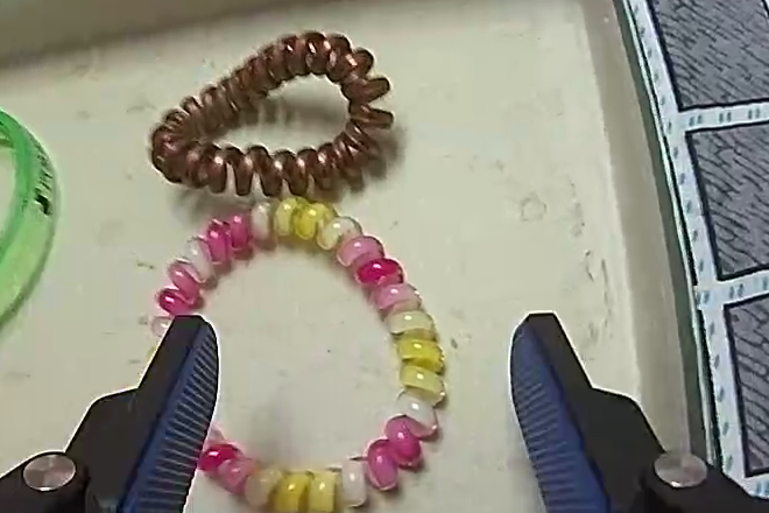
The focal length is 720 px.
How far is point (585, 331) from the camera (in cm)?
14.2
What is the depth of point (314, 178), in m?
0.167
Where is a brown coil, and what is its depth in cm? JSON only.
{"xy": [182, 149], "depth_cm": 17.4}
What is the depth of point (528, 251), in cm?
15.3
